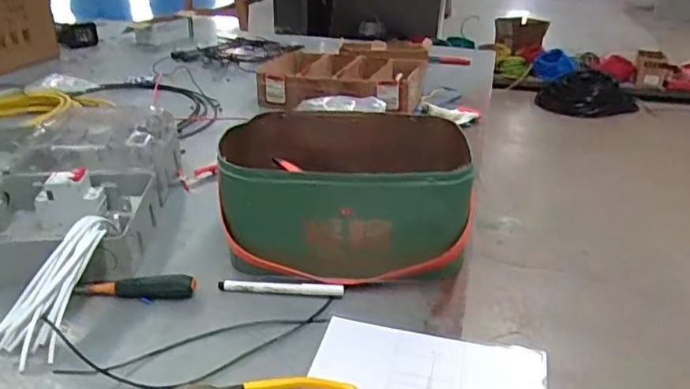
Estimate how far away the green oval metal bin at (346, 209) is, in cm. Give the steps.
Edges: (218, 196), (473, 196)
Physical size across the view ≈ 33.3 cm
Apparent size = 473 − 218 = 255 px
Focal length ≈ 560 px
Distance from the camera = focal length × physical size ÷ apparent size = 560 × 33.3 ÷ 255 = 73.1 cm
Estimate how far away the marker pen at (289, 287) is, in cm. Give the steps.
Edges: (218, 285), (344, 290)
Physical size across the view ≈ 14.3 cm
Apparent size = √((344 − 218)² + (290 − 285)²) = 126 px
Distance from the camera = focal length × physical size ÷ apparent size = 560 × 14.3 ÷ 126 = 63.6 cm
